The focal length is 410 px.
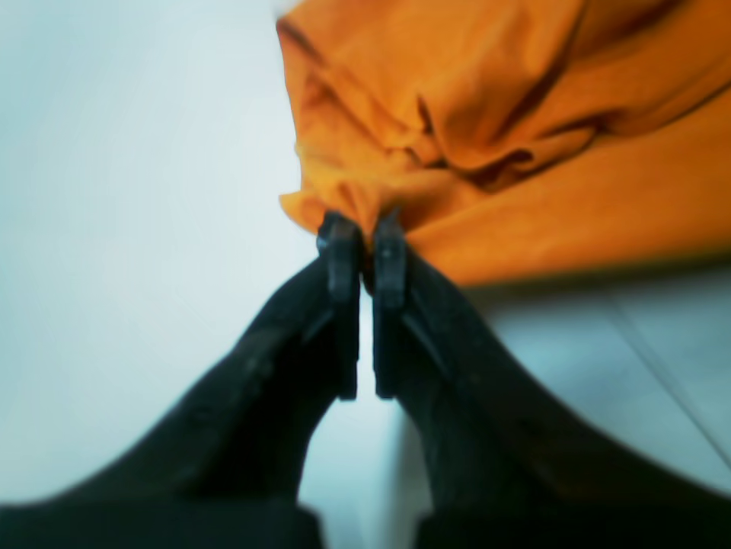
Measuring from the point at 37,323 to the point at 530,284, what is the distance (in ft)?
1.004

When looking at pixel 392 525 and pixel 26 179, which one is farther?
pixel 26 179

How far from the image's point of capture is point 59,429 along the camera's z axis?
9.98 inches

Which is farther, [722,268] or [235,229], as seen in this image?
[235,229]

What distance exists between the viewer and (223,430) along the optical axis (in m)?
0.059

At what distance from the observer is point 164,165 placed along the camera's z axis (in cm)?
26.7

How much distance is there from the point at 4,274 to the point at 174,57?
0.192 m

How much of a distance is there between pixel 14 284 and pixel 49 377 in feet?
0.245

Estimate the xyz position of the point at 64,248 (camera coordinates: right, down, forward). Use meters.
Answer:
(-0.202, -0.017, 0.279)

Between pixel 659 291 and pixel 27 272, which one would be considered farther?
pixel 27 272

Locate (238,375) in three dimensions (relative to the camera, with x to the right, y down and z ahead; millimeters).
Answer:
(-21, 17, 69)

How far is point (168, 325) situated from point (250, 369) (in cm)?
20.3

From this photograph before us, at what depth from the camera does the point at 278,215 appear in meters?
0.239

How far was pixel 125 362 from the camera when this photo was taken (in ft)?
0.821

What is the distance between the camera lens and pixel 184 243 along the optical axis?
254mm

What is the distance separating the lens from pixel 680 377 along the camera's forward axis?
0.563ft

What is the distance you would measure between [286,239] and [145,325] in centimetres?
10.3

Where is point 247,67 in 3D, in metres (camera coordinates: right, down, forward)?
(-0.075, -0.130, 0.262)

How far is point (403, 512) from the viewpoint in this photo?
7.61 inches

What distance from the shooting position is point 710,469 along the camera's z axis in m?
0.162

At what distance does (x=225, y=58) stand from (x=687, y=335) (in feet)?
0.974
